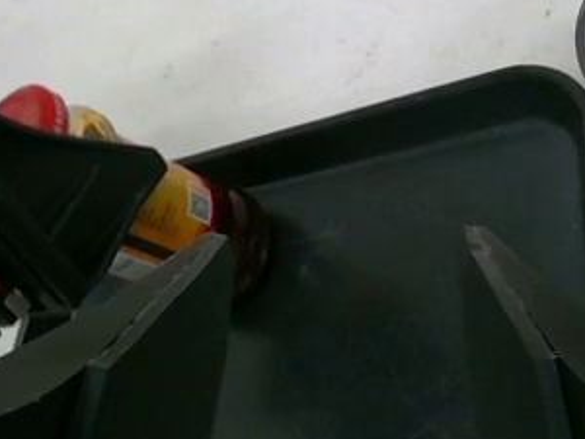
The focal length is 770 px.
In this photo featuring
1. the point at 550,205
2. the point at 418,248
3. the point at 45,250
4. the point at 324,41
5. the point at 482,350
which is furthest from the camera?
the point at 324,41

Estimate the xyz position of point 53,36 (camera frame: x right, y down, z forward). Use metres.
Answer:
(-0.203, -0.158, 0.666)

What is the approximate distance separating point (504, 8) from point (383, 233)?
0.127 metres

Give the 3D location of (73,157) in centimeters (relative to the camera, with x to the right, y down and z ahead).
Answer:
(-8.0, -2.3, 29.0)

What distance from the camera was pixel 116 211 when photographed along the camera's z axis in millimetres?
301

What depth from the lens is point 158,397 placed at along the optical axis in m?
0.100

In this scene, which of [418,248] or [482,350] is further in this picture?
[418,248]

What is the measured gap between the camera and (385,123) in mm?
363

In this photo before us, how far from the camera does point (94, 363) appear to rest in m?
0.088

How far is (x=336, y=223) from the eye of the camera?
1.245 ft

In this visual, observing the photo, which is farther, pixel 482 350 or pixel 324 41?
pixel 324 41

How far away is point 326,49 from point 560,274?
20.5 centimetres

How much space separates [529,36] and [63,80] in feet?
1.304

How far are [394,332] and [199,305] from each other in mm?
224

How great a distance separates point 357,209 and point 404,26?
0.108 m

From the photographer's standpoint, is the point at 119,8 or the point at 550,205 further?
the point at 119,8

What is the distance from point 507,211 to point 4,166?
196 millimetres

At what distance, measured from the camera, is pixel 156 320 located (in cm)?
10.1

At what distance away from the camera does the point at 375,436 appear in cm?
32.1

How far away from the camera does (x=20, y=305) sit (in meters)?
0.275

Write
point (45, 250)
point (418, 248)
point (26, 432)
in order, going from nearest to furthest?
point (26, 432) → point (45, 250) → point (418, 248)

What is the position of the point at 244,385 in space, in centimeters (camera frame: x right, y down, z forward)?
(-2.2, 7.8, 37.6)

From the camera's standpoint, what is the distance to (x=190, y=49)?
1.727 ft
